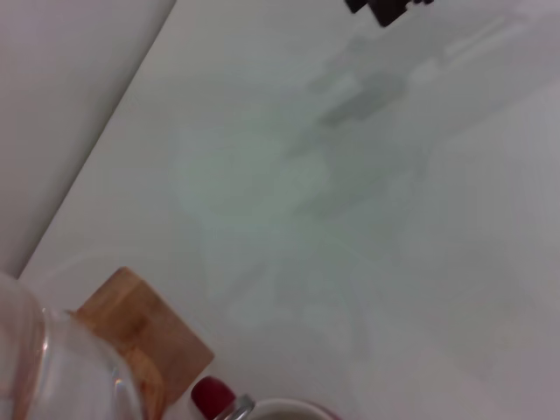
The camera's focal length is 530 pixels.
- Estimate the camera's range to pixel column 405, row 298.
- 14 in
- Need depth of pixel column 100, row 110 from the camera.
- 20 in
- distance from camera to pixel column 328, row 106?
- 18 in
- Estimate how far pixel column 40, row 79 lies from pixel column 399, row 380 in the physical scene.
- 14 in
- Say whether pixel column 54, row 34 sits closer to the lens than pixel column 399, row 380 does.
- no
- Along the viewing direction, how far away is pixel column 40, row 79?
- 17 in
- What's the distance to pixel column 129, row 237 from the camera position?
- 17 in
